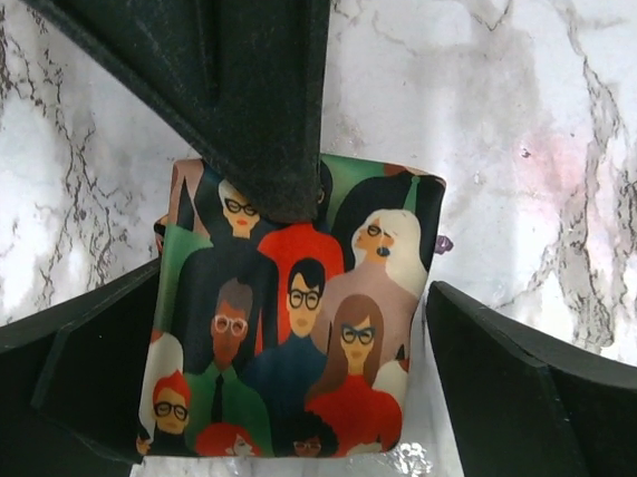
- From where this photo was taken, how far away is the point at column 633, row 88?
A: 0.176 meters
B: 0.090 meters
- A
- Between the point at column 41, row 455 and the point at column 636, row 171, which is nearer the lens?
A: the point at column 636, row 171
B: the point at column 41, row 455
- B
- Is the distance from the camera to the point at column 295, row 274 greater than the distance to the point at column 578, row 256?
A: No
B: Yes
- A
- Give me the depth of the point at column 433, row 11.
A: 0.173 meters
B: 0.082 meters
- A
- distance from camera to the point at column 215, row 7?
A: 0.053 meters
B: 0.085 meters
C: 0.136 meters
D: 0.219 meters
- B
